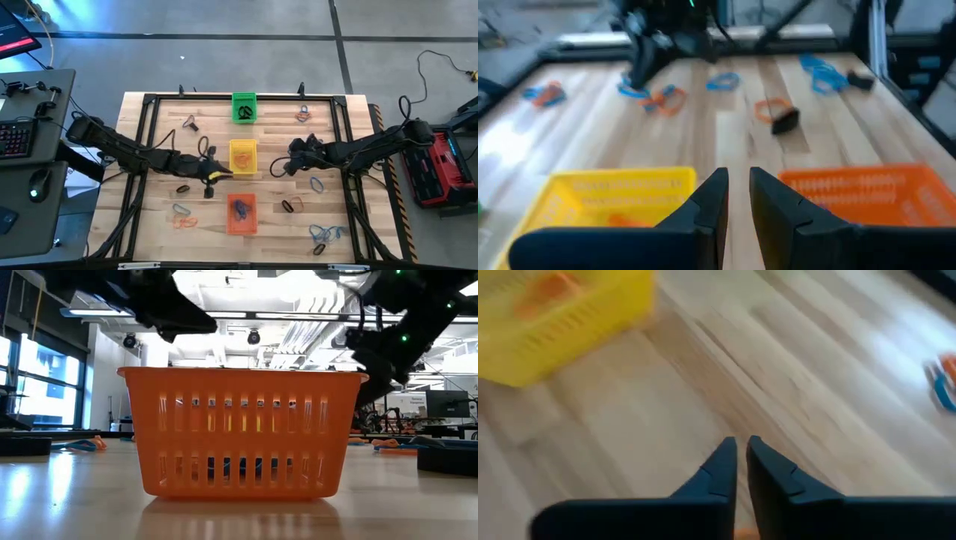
Which way must you shift to be aligned with the yellow basket at (553, 323): left or right? Tell me briefly. Answer: left
What's the forward offset of the yellow basket at (553, 323) from the fingertips along the tool axis? Tell me briefly. Answer: Around 64 millimeters forward.
As the gripper's camera sees it, which way, up or down, to aim at the yellow basket at (553, 323)? Tell me briefly. Answer: Up, toward the yellow basket at (553, 323).
